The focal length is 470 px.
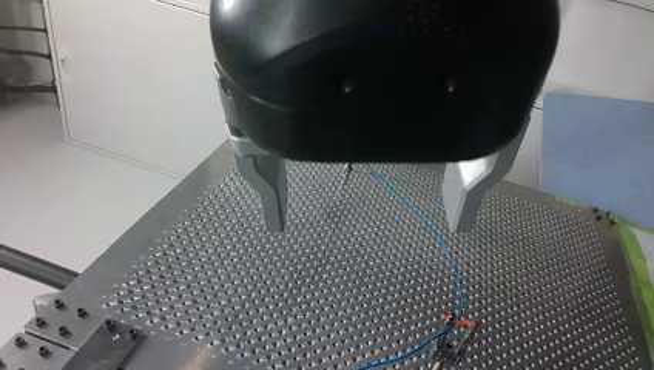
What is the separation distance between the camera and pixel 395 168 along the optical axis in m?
1.001

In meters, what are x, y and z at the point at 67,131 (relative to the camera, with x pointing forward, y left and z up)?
(1.997, 1.125, 0.288)

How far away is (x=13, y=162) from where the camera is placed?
6.091 feet

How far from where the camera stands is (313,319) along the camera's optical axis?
0.628 m

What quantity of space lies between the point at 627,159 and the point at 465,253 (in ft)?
2.223

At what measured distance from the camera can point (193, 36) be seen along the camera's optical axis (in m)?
1.593

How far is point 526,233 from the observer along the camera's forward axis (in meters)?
0.894

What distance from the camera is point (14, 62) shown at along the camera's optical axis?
2091 mm

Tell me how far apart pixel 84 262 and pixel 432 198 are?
1.184 metres

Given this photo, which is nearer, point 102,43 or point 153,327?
point 153,327

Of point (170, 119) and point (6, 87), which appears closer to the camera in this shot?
point (170, 119)

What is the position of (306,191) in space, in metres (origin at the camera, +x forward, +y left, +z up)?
(0.864, 0.048, 0.014)

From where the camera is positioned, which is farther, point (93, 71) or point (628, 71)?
point (93, 71)

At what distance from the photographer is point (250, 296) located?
0.637 m

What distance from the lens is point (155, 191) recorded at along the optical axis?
73.97 inches

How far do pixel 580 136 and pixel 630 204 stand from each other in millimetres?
236

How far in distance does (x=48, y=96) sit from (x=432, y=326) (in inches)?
91.75

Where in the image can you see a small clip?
[457, 339]
